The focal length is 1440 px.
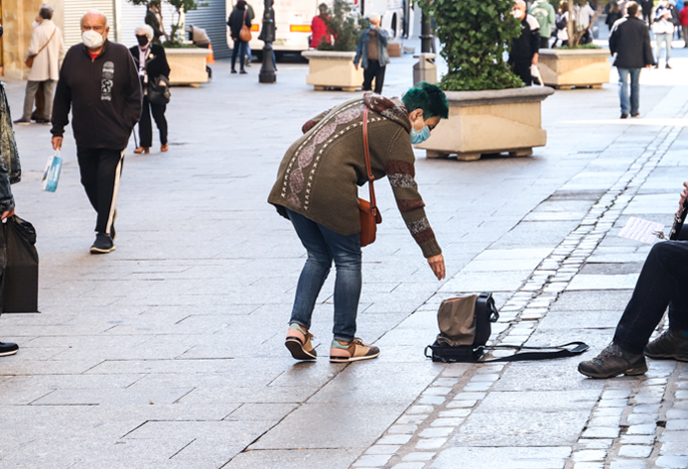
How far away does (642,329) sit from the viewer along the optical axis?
6.55m

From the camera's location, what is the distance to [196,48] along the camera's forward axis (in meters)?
27.7

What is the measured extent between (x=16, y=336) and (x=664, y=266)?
3513 millimetres

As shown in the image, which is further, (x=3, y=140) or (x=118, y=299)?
(x=118, y=299)

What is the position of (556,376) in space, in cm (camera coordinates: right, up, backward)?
(99, -66, -670)

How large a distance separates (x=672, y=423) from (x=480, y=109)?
983 cm

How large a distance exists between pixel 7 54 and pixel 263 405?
2517 cm

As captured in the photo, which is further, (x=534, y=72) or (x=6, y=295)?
(x=534, y=72)

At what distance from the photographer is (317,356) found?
7.25 metres

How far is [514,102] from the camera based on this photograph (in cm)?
1562

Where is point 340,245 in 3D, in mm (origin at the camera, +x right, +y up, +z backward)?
(-19, -53, -7033)

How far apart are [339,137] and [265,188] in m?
6.81

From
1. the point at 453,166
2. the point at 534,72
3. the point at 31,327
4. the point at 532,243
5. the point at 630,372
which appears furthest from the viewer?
the point at 534,72

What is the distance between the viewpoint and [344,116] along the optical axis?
694 centimetres

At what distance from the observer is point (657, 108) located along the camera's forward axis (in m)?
21.7

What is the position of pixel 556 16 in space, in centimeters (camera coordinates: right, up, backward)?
(505, 519, -3404)

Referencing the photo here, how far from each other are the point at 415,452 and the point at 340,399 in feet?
3.02

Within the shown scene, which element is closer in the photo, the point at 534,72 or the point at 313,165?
the point at 313,165

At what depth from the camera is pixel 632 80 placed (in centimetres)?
1993

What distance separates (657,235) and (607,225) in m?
4.23

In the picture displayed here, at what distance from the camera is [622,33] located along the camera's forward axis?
19697 millimetres

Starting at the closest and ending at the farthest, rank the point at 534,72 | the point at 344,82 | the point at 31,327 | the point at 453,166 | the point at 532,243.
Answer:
the point at 31,327
the point at 532,243
the point at 453,166
the point at 534,72
the point at 344,82

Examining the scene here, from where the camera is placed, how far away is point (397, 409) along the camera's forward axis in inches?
247
